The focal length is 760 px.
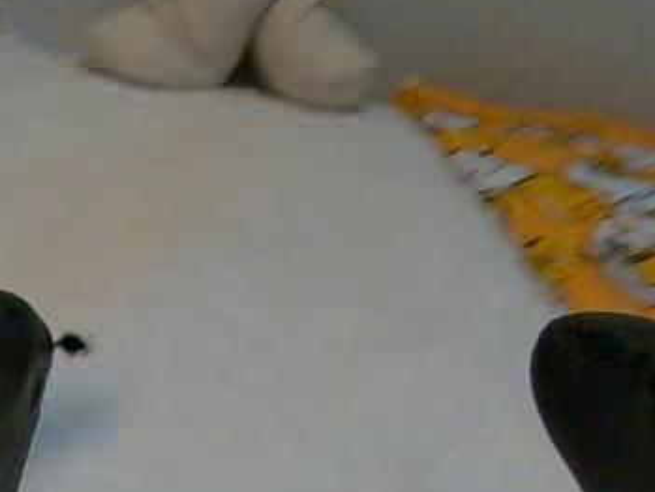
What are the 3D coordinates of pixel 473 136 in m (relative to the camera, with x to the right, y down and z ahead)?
(0.223, -0.169, 1.218)

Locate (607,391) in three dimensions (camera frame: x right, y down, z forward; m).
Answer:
(0.031, 0.016, 0.089)

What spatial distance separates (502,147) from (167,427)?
0.880 m

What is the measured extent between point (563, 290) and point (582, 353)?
672 mm

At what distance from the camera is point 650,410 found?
0.081 m

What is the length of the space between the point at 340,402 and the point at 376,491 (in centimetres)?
8.2

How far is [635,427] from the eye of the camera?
84 millimetres

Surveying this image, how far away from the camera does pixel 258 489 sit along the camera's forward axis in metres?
0.403

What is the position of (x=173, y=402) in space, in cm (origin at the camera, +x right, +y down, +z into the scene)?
(-9.4, 9.6, 45.3)

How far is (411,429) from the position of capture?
48.8 cm

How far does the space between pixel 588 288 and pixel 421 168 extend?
1.175 ft

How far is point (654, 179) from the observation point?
117.5cm

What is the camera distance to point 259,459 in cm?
42.6

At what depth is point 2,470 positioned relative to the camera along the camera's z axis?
81 millimetres

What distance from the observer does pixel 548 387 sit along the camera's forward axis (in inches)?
4.05

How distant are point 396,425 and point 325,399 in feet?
0.158

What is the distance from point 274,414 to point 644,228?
2.062 ft

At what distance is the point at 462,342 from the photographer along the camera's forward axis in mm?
614
